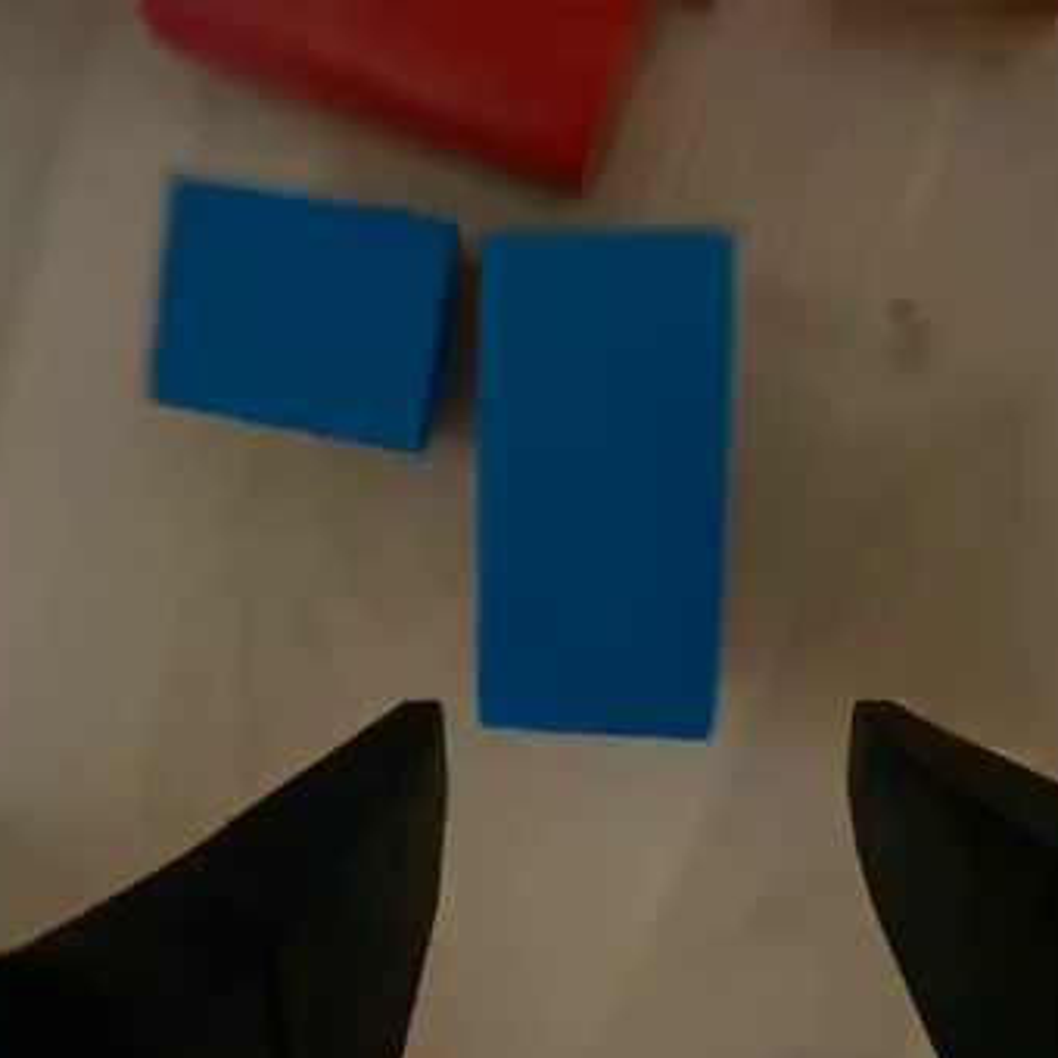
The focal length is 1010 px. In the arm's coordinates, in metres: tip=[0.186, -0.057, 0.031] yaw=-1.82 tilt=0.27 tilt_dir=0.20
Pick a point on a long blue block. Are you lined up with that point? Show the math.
Long blue block: at (605, 477)
Going straight down, the gripper lands at: (659, 728)
Error right in the picture: about -0.006 m
Error up in the picture: about 0.028 m
Picture right, in the arm's axes = (cos(yaw), sin(yaw)) = (cos(-1.82), sin(-1.82)) = (-0.247, -0.969)
Picture up, in the arm's axes = (-sin(yaw), cos(yaw)) = (0.969, -0.247)
Move = error right * picture right + error up * picture up = -0.006 * (-0.247, -0.969) + 0.028 * (0.969, -0.247) = (0.029, -0.001) m
New position = tip + move = (0.186, -0.057) + (0.029, -0.001) = (0.215, -0.058) m
Length of the move = sqrt(0.029^2 + (-0.001)^2) = 0.029 m
Lined up (within 0.02 m)? 0.029 >= 0.02, so no
